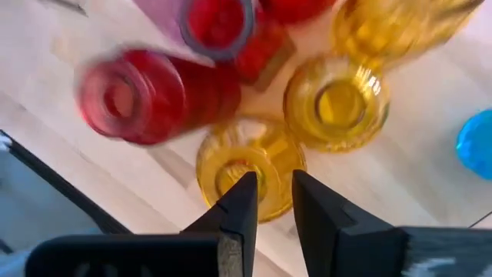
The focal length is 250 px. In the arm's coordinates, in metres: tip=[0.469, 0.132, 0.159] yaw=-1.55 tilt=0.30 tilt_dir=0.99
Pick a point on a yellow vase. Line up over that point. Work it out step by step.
Yellow vase: at (337, 96)
Going straight down, the gripper lands at: (283, 163)
Error right in the image ≈ 0.026 m
Error up in the image ≈ 0.036 m
Image right, in the arm's axes = (cos(yaw), sin(yaw)) = (cos(-1.55), sin(-1.55)) = (0.021, -1.000)
Image up, in the arm's axes = (-sin(yaw), cos(yaw)) = (1.000, 0.021)
Move = error right × image right + error up × image up = 0.026 × (0.021, -1.000) + 0.036 × (1.000, 0.021) = (0.037, -0.025) m
Goal = tip + move = (0.469, 0.132) + (0.037, -0.025) = (0.506, 0.107) m
Distance to move = √(0.037² + (-0.025)²) = 0.045 m
Lined up before the move (within 0.02 m)? 0.045 ≥ 0.02, so no
